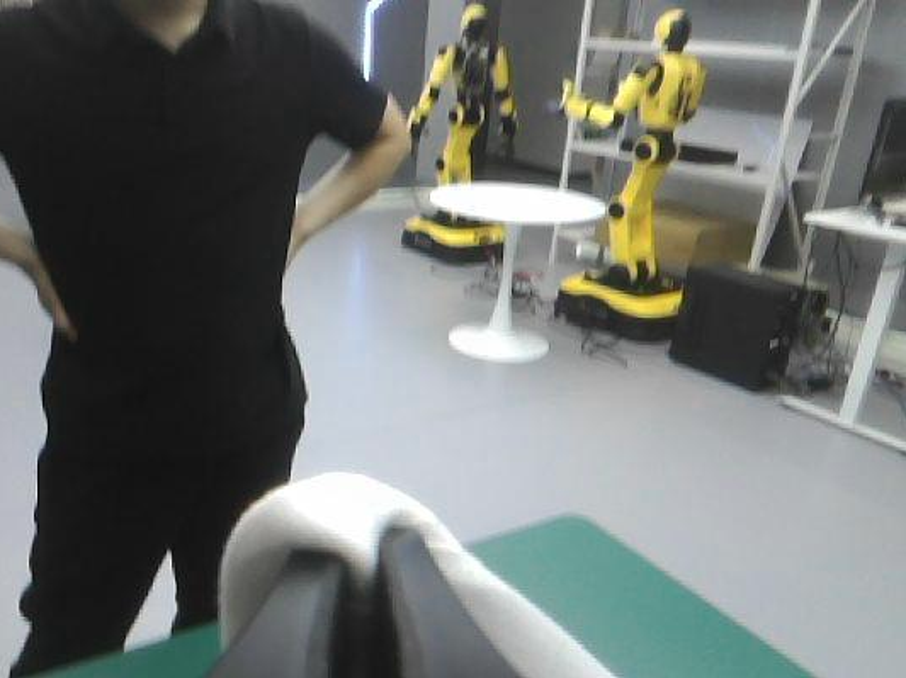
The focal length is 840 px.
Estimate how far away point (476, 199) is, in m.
3.69
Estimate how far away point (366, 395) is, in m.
3.45
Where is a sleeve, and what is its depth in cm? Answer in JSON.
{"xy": [349, 106], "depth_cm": 108.4}
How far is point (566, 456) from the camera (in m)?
3.06
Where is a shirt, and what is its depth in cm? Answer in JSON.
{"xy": [152, 157], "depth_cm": 92.7}
